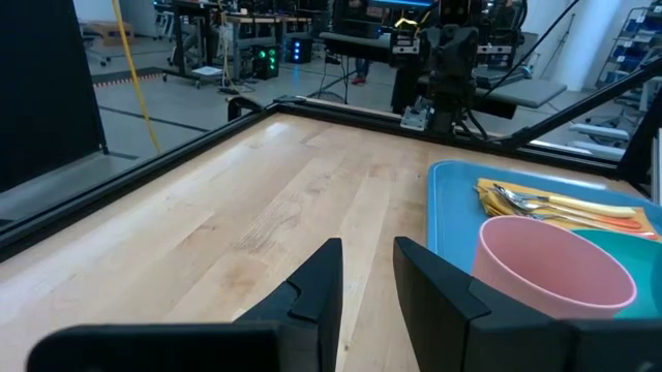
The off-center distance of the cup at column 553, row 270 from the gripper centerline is 137 millimetres to the right.
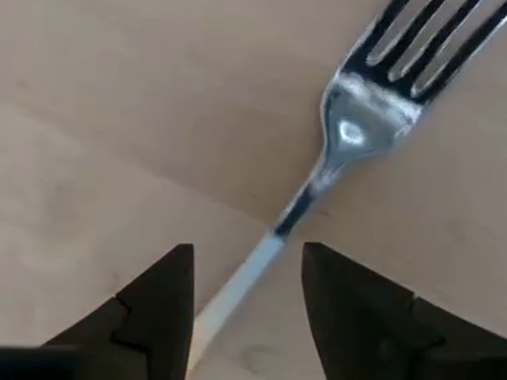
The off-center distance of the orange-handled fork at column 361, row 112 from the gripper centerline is 31 millimetres to the right.
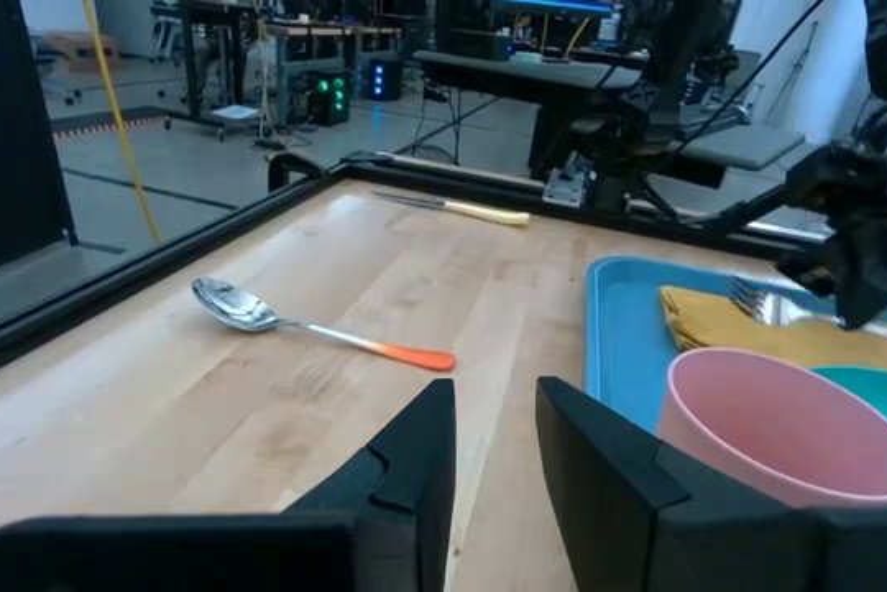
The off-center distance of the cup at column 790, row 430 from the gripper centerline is 132 millimetres to the right.
